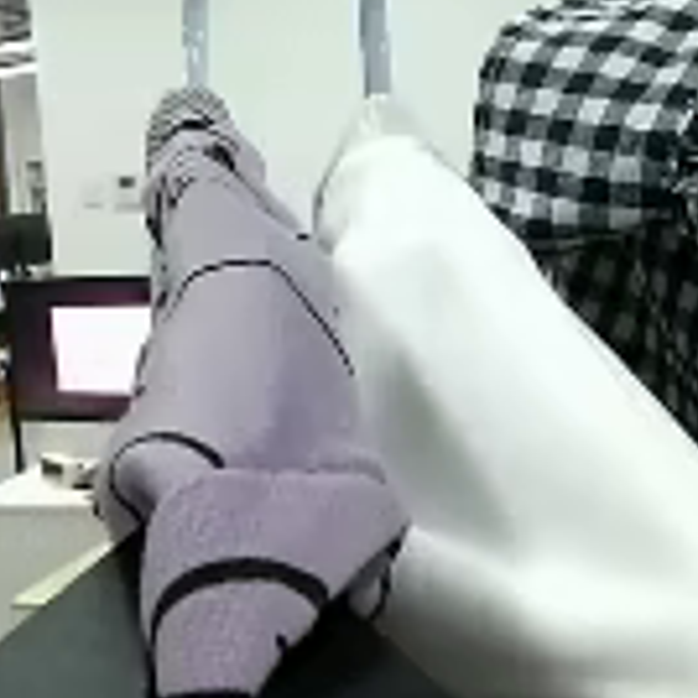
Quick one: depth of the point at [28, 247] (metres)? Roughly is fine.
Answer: It's 4.58 metres away.
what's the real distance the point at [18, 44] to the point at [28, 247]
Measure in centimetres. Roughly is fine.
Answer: 96 centimetres
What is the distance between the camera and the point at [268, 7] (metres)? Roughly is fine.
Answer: Roughly 3.21 metres.
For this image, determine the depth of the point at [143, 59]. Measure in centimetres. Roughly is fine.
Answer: I'd estimate 367 centimetres.
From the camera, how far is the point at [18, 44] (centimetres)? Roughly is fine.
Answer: Roughly 494 centimetres.
